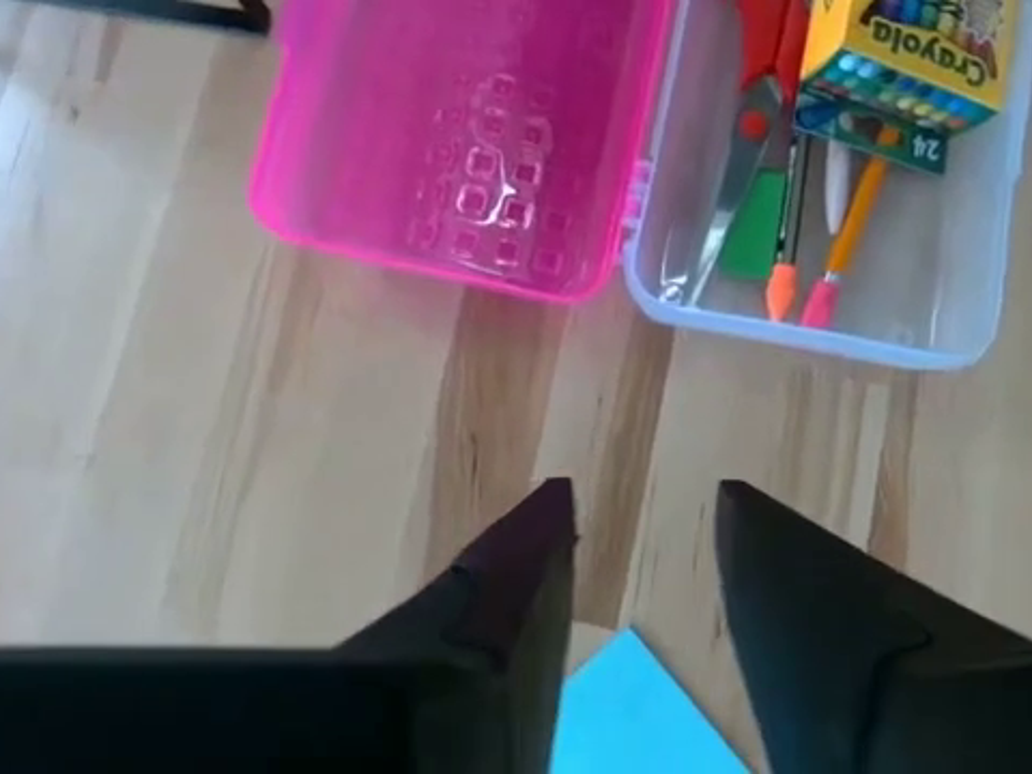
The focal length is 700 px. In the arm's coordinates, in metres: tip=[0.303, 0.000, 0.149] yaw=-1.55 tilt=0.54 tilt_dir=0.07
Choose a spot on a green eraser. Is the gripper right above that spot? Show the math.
Green eraser: at (749, 244)
Spot straight below the gripper: (635, 521)
Error right in the picture ~ 0.047 m
Error up in the picture ~ 0.109 m
Picture right, in the arm's axes = (cos(yaw), sin(yaw)) = (cos(-1.55), sin(-1.55)) = (0.021, -1.000)
Picture up, in the arm's axes = (-sin(yaw), cos(yaw)) = (1.000, 0.021)
Move = error right * picture right + error up * picture up = 0.047 * (0.021, -1.000) + 0.109 * (1.000, 0.021) = (0.110, -0.045) m
New position = tip + move = (0.303, 0.000) + (0.110, -0.045) = (0.413, -0.045) m
Length of the move = sqrt(0.110**2 + (-0.045)**2) = 0.119 m
Lined up (within 0.02 m)? 0.119 >= 0.02, so no
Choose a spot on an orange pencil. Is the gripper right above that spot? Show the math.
Orange pencil: at (820, 304)
Spot straight below the gripper: (635, 521)
Error right in the picture ~ 0.074 m
Error up in the picture ~ 0.083 m
Picture right, in the arm's axes = (cos(yaw), sin(yaw)) = (cos(-1.55), sin(-1.55)) = (0.021, -1.000)
Picture up, in the arm's axes = (-sin(yaw), cos(yaw)) = (1.000, 0.021)
Move = error right * picture right + error up * picture up = 0.074 * (0.021, -1.000) + 0.083 * (1.000, 0.021) = (0.085, -0.072) m
New position = tip + move = (0.303, 0.000) + (0.085, -0.072) = (0.388, -0.072) m
Length of the move = sqrt(0.085**2 + (-0.072)**2) = 0.111 m
Lined up (within 0.02 m)? 0.111 >= 0.02, so no
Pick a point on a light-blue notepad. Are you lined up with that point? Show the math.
Light-blue notepad: at (635, 727)
Spot straight below the gripper: (635, 521)
Error right in the picture ~ -0.002 m
Error up in the picture ~ -0.075 m
Picture right, in the arm's axes = (cos(yaw), sin(yaw)) = (cos(-1.55), sin(-1.55)) = (0.021, -1.000)
Picture up, in the arm's axes = (-sin(yaw), cos(yaw)) = (1.000, 0.021)
Move = error right * picture right + error up * picture up = -0.002 * (0.021, -1.000) + (-0.075) * (1.000, 0.021) = (-0.075, 0.000) m
New position = tip + move = (0.303, 0.000) + (-0.075, 0.000) = (0.228, 0.000) m
Length of the move = sqrt((-0.075)**2 + 0.000**2) = 0.075 m
Lined up (within 0.02 m)? 0.075 >= 0.02, so no
